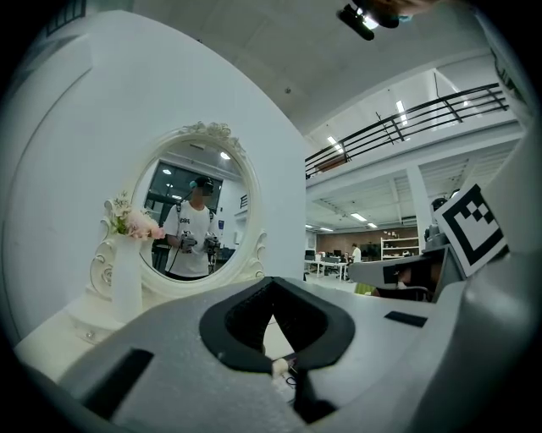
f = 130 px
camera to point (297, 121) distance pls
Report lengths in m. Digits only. 3.943
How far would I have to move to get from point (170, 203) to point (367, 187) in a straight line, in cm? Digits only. 314.2
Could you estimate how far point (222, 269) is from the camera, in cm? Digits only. 44.3
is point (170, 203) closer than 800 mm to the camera Yes.
